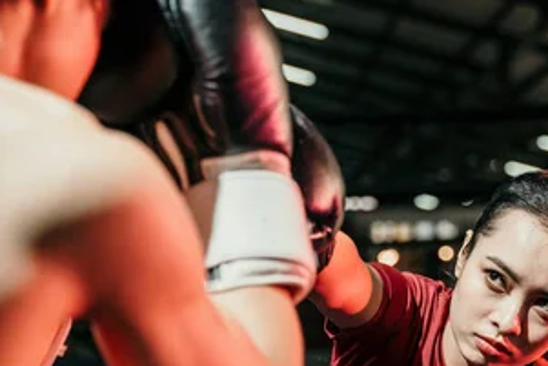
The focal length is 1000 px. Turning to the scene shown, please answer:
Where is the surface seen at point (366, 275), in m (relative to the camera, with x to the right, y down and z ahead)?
(0.15, 0.15, 1.65)

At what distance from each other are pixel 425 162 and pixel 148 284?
1716 centimetres

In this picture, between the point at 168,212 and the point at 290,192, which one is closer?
the point at 168,212

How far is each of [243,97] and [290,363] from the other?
23 cm

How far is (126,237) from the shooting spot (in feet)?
2.46

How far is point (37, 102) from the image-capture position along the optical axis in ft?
2.57

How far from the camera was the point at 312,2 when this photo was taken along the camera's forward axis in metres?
12.5

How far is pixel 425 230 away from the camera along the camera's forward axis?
17.1 metres

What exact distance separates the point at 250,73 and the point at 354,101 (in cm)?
1672

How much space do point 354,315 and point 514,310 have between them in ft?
0.87

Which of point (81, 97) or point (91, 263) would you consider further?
point (81, 97)

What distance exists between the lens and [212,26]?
2.86ft

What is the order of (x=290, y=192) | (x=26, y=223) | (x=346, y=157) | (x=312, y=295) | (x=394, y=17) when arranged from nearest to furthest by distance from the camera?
1. (x=26, y=223)
2. (x=290, y=192)
3. (x=312, y=295)
4. (x=394, y=17)
5. (x=346, y=157)

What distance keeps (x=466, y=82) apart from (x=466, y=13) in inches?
111

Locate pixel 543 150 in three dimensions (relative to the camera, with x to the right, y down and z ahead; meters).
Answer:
(4.51, -0.54, 16.98)

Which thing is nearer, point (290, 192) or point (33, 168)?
point (33, 168)

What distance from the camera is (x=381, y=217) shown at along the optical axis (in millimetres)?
15802

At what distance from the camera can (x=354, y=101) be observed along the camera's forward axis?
57.4ft

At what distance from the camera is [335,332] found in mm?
1759

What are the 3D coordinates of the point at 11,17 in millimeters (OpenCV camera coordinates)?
(-214, -135, 821)

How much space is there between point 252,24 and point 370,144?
19758mm

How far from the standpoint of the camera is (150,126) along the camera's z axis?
0.92m

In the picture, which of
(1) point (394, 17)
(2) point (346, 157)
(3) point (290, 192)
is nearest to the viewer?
(3) point (290, 192)
